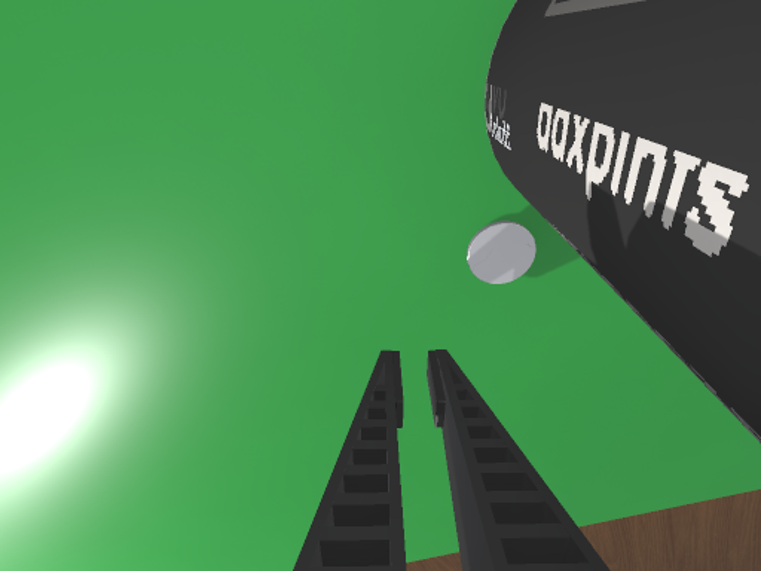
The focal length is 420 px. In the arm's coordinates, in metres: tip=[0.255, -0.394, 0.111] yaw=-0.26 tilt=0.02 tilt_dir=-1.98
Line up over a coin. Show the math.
Coin: pixel (501, 252)
Where the gripper would land: (408, 324)
Gap right in the picture ≈ 0.026 m
Gap up in the picture ≈ 0.027 m
Picture right, in the arm's axes = (cos(yaw), sin(yaw)) = (cos(-0.26), sin(-0.26)) = (0.966, -0.257)
Picture up, in the arm's axes = (-sin(yaw), cos(yaw)) = (0.257, 0.966)
Move = gap right * picture right + gap up * picture up = 0.026 * (0.966, -0.257) + 0.027 * (0.257, 0.966) = (0.032, 0.019) m
Goal = tip + move = (0.255, -0.394) + (0.032, 0.019) = (0.287, -0.375) m
Length of the move = sqrt(0.032^2 + 0.019^2) = 0.037 m
Lined up before the move (within 0.02 m)? 0.037 >= 0.02, so no
